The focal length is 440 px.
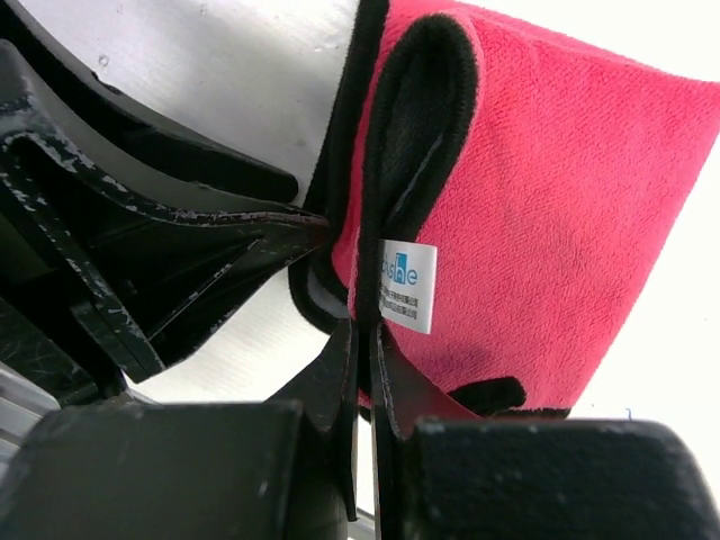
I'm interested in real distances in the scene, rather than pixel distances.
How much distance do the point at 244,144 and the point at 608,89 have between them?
138 millimetres

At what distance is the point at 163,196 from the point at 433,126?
7.1cm

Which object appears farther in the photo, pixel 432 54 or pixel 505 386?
pixel 505 386

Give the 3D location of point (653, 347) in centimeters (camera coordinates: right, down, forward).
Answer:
(13.8, 3.4, 21.3)

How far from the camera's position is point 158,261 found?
4.96 inches

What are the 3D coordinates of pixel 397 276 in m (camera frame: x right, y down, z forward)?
(0.008, 0.000, 0.119)

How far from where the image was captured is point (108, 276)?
0.11 meters

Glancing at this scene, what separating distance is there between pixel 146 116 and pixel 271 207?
0.150ft

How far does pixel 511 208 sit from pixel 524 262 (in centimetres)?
2.3

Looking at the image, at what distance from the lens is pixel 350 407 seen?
3.23 inches

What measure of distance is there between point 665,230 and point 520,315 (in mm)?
65

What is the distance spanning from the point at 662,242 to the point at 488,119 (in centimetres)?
9.2

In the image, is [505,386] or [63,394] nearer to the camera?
[63,394]

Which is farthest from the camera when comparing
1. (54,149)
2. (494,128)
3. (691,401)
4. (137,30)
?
(691,401)

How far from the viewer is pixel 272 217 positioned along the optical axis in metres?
0.14

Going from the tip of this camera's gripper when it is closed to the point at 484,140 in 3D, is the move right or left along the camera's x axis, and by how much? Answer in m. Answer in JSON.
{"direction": "right", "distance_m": 0.038}

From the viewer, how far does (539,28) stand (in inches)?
6.12

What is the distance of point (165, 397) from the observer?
0.24 meters

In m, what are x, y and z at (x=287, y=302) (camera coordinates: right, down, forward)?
(-0.039, 0.012, 0.214)

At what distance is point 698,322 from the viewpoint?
0.680 ft

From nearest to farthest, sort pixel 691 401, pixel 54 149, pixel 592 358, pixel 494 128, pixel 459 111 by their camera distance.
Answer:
1. pixel 54 149
2. pixel 459 111
3. pixel 494 128
4. pixel 592 358
5. pixel 691 401

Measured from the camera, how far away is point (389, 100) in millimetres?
119

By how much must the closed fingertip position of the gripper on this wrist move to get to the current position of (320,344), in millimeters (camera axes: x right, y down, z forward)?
(-23, 16, 73)

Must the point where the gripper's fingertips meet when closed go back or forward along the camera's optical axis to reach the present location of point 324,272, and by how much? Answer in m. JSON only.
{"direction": "forward", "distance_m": 0.049}

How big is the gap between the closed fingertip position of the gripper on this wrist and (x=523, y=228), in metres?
0.07

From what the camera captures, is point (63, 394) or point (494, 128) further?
point (494, 128)

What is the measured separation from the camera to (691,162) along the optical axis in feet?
0.53
